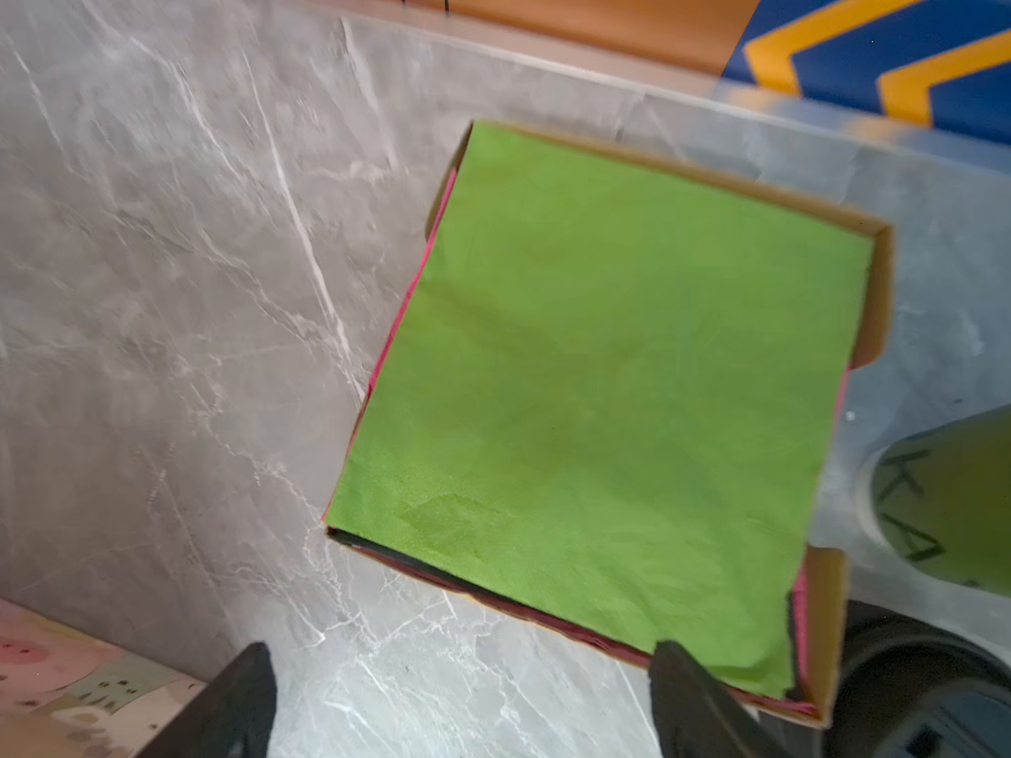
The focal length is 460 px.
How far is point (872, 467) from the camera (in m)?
0.233
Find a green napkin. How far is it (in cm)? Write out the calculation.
Location: (594, 432)
Endpoints: (554, 614), (706, 185)
Span in the image = √((706 − 554)² + (614 − 185)²) = 455 px
Real span ≈ 20.5 cm
Depth = focal length × real span ÷ span in the image = 460 × 20.5 ÷ 455 = 20.7 cm
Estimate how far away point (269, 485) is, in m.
0.266
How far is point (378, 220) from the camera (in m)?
0.299
